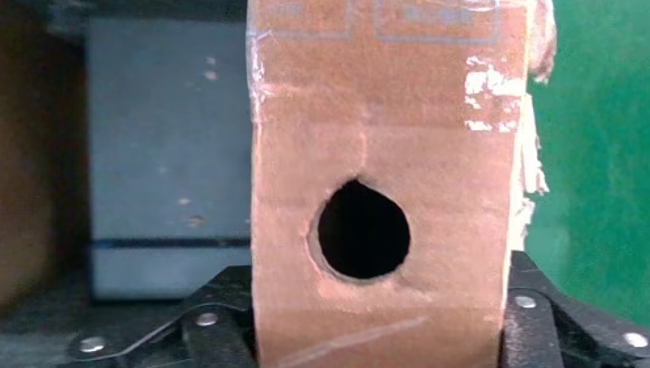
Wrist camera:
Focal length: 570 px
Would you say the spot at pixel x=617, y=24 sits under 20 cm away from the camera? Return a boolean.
false
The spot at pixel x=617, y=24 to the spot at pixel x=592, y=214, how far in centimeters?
15.0 cm
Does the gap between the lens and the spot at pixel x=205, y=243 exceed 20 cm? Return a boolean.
true
